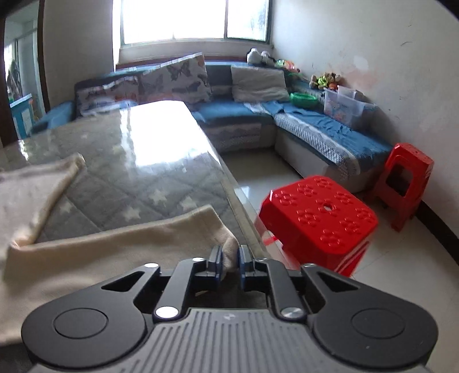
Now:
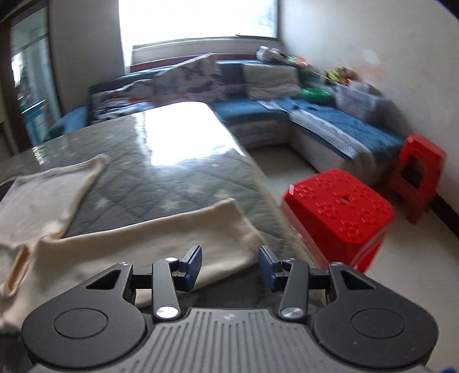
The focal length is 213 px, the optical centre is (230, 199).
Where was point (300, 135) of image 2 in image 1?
[284, 139]
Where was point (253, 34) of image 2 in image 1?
[243, 37]
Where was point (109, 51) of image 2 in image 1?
[98, 47]
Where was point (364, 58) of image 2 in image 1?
[354, 64]
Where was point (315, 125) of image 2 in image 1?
[299, 129]
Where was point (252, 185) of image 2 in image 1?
[222, 193]
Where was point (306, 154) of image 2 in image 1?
[290, 159]
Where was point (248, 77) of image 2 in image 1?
[235, 79]
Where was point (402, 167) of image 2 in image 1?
[387, 175]
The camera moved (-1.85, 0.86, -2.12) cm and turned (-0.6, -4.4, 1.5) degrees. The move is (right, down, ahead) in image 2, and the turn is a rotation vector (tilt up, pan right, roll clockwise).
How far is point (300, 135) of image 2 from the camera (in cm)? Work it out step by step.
In image 1: (284, 139)
Lens distortion: too large to triangulate
Estimated depth ≈ 153.5 cm
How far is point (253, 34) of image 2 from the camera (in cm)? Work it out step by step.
In image 1: (243, 37)
Lens distortion: too large to triangulate
Estimated depth ≈ 233.4 cm
